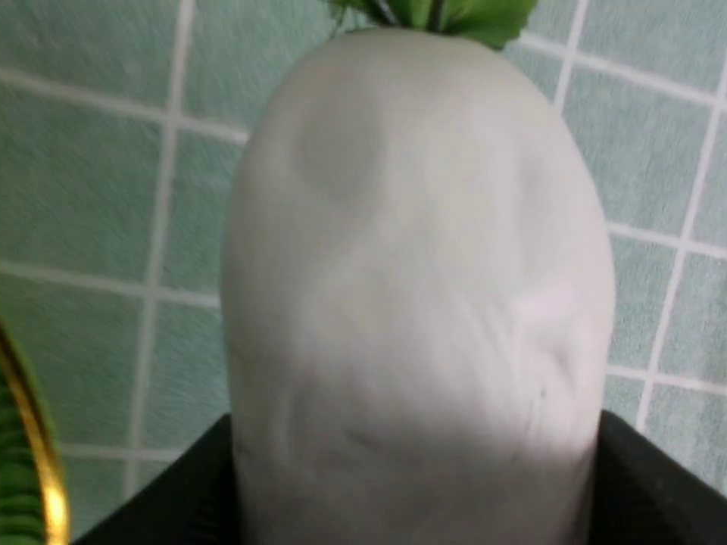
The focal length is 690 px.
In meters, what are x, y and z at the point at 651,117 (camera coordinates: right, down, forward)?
(0.078, -0.042, 0.185)

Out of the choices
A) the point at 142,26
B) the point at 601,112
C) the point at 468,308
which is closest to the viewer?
the point at 468,308

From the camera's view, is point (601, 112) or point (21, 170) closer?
point (21, 170)

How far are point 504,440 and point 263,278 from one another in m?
0.036

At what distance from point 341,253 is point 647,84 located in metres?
0.137

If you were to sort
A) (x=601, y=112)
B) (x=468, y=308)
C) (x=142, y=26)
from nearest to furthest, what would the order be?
(x=468, y=308), (x=142, y=26), (x=601, y=112)

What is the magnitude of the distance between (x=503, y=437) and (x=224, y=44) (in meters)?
0.116

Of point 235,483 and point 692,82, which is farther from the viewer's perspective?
point 692,82

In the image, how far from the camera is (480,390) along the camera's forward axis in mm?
83

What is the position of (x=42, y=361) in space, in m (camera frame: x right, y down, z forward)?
(-0.075, 0.021, 0.164)

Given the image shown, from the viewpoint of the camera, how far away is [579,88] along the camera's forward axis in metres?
0.180

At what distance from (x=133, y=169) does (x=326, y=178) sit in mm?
90

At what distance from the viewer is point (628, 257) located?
19.0 cm

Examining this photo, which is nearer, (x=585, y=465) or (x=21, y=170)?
(x=585, y=465)

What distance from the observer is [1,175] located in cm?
15.6

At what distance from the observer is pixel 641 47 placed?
0.593 feet

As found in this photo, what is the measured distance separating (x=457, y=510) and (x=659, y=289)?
0.133m

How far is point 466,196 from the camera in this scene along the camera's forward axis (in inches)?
3.36

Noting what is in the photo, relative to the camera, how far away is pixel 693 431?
0.665ft

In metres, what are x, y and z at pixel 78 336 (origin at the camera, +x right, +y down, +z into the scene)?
(-0.067, 0.015, 0.165)

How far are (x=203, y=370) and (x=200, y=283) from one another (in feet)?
0.072

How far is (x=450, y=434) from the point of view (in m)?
0.083

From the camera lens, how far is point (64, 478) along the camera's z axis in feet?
0.555
